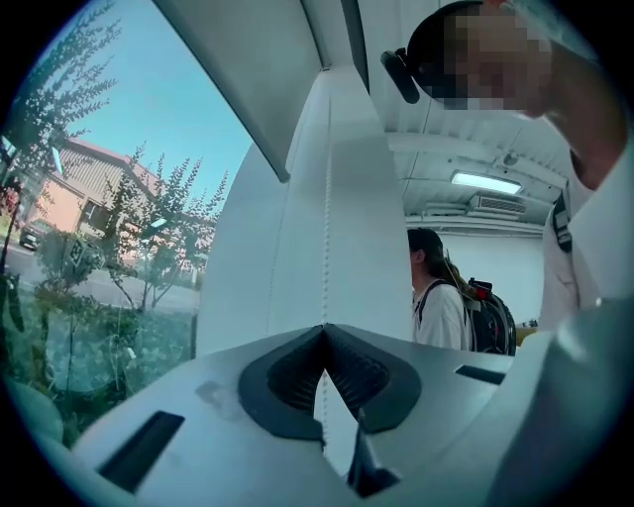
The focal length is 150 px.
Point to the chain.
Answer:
[326,218]

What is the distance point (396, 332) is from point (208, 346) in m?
0.333

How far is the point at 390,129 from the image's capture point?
113.2 centimetres

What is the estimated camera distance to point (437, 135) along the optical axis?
1030 mm

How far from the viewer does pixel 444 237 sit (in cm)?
217.1

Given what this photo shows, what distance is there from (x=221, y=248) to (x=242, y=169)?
209 millimetres

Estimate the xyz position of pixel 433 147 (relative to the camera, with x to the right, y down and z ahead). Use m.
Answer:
(1.137, -1.052, 1.074)

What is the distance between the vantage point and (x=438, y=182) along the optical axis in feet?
5.287

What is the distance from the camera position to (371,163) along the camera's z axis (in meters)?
0.243

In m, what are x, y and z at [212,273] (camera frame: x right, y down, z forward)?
(-0.213, 0.042, 0.264)

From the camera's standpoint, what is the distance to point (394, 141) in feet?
3.822

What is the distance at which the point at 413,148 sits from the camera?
1.142 meters

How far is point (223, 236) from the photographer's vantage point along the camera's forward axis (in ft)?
0.924

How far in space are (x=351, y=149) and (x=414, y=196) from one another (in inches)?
91.51

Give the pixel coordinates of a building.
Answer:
(89, 207)

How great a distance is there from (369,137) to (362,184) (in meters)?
0.138
